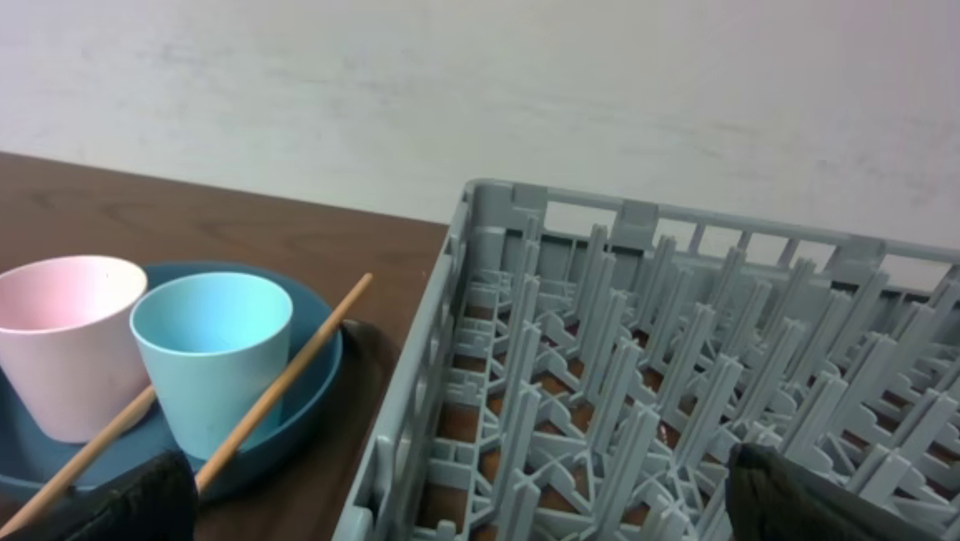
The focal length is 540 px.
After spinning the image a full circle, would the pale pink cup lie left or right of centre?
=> Left.
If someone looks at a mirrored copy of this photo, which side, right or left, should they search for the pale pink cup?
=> Right.
